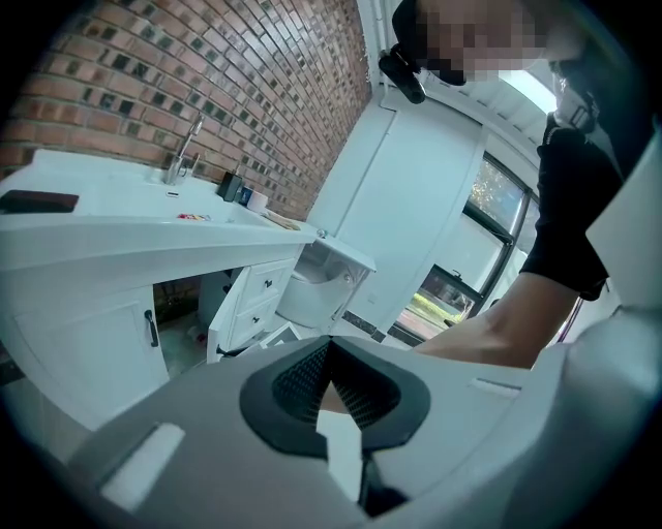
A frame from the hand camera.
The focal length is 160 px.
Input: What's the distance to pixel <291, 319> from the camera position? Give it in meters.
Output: 1.254
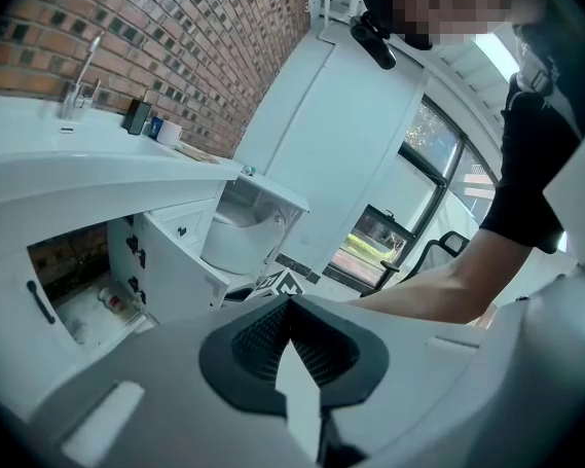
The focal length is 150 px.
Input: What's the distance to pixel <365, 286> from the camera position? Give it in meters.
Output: 2.063
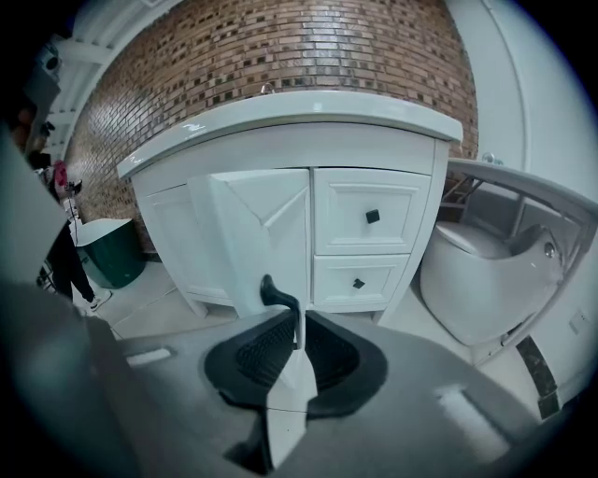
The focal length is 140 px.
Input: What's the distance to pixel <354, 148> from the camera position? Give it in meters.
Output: 0.246
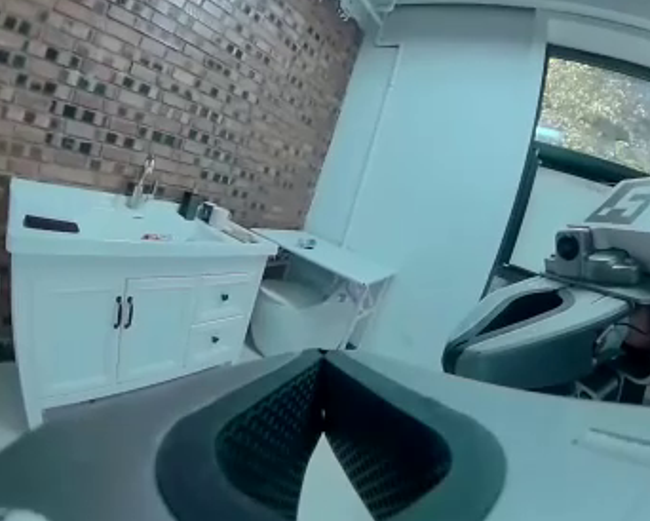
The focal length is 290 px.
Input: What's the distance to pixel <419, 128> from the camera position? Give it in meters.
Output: 1.775
